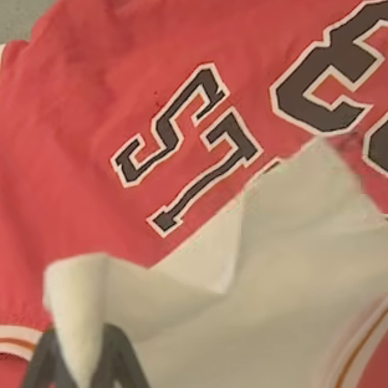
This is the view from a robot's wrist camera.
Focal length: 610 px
the camera and the surface at <255, 346> more than 30 centimetres apart? Answer in JSON. Answer: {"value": false}
quick q: the white shoulder strap at pixel <255, 340> under 30 centimetres from the cam? Answer in JSON. Answer: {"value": true}
which is nearer, the surface at <346, 180> or the surface at <155, 341>
Answer in JSON. Answer: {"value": "surface at <155, 341>"}
the depth at the surface at <83, 363>? In centimeters, please. Answer in JSON. Answer: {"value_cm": 8.8}
So how far is the white shoulder strap at pixel <255, 340> from the surface at <125, 92>? In centimeters, please. Answer in JSON. Answer: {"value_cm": 18.8}
